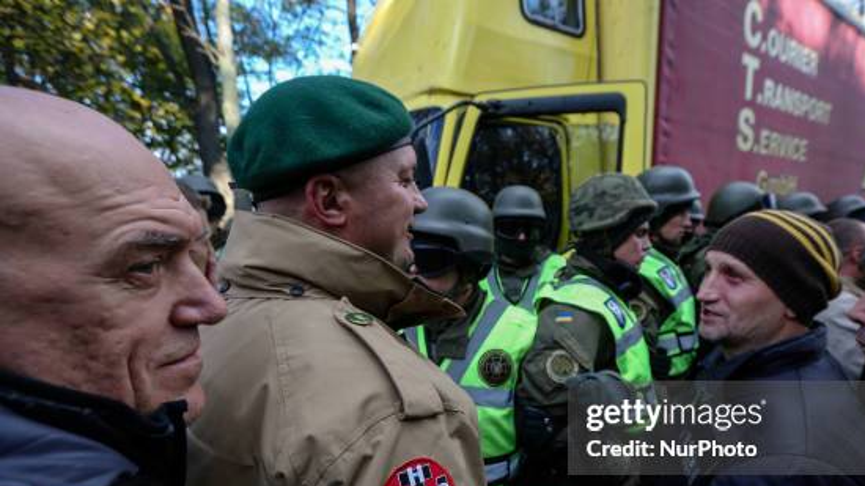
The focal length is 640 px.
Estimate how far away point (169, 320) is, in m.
0.76
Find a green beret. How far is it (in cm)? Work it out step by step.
Position in the image: (313, 131)
Edge pixels: (228, 159), (400, 103)
Size in pixels = √((400 - 228)² + (159 - 103)²) = 181 px
True size ≈ 27.9 cm
Depth = focal length · true size / size in pixels = 640 · 27.9 / 181 = 98.7 cm
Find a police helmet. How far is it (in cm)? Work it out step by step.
Position in the image: (453, 233)
Edge pixels: (442, 187), (477, 277)
Size in pixels = √((477 - 442)² + (277 - 187)²) = 97 px
True size ≈ 25.4 cm
Depth = focal length · true size / size in pixels = 640 · 25.4 / 97 = 167.6 cm
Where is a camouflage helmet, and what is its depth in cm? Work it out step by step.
Position in the image: (609, 203)
Edge pixels: (571, 211), (647, 194)
Size in pixels = √((647 - 571)² + (211 - 194)²) = 78 px
True size ≈ 25.9 cm
Depth = focal length · true size / size in pixels = 640 · 25.9 / 78 = 212.5 cm
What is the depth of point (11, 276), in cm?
66.7
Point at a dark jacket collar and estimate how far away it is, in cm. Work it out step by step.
Position in the image: (766, 359)
Edge pixels: (697, 376), (824, 345)
Size in pixels = √((824 - 697)² + (376 - 345)²) = 131 px
True size ≈ 25.8 cm
Depth = focal length · true size / size in pixels = 640 · 25.8 / 131 = 126.0 cm
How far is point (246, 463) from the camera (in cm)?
84.8
